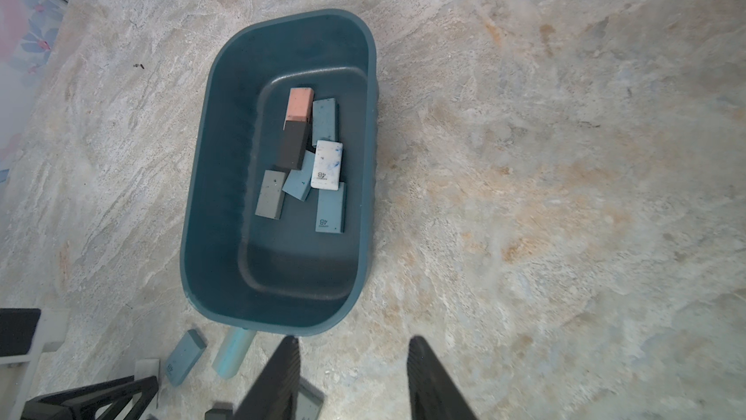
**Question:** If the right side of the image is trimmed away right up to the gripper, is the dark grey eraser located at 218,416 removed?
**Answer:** no

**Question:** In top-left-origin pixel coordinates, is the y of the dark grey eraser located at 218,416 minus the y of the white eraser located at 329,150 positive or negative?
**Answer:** positive

